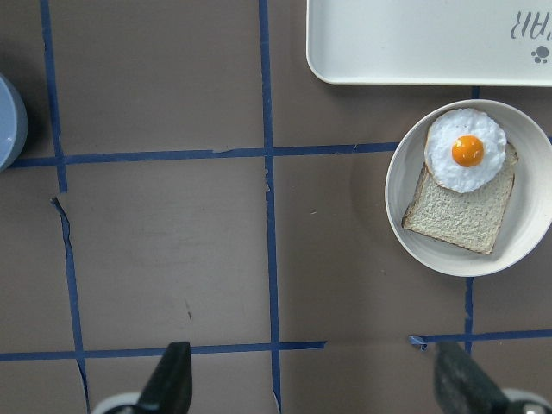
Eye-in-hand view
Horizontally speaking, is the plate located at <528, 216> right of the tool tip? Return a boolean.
True
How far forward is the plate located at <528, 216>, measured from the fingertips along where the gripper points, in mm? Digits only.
315
